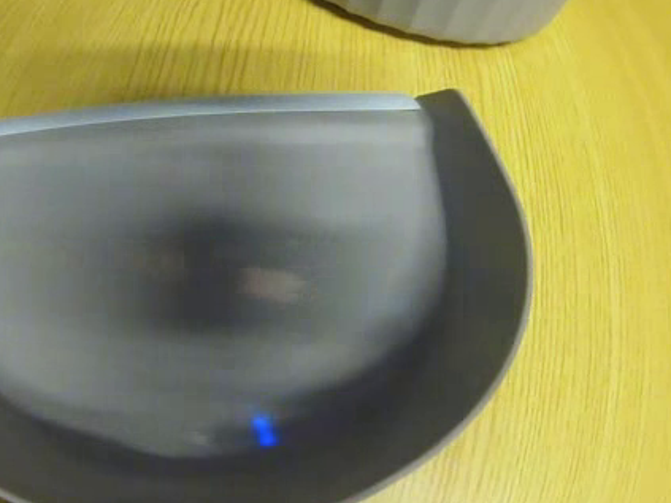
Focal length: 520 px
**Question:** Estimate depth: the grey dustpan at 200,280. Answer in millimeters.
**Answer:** Approx. 170 millimeters

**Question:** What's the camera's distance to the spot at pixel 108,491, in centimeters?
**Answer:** Approx. 11.8 centimeters

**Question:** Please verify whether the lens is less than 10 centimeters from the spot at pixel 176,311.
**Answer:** No

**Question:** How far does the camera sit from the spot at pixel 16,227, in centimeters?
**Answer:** Approx. 16.0 centimeters

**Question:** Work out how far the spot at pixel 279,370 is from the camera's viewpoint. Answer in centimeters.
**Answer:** Approx. 16.4 centimeters

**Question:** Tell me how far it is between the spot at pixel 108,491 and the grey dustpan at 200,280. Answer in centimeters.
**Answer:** Approx. 8.5 centimeters

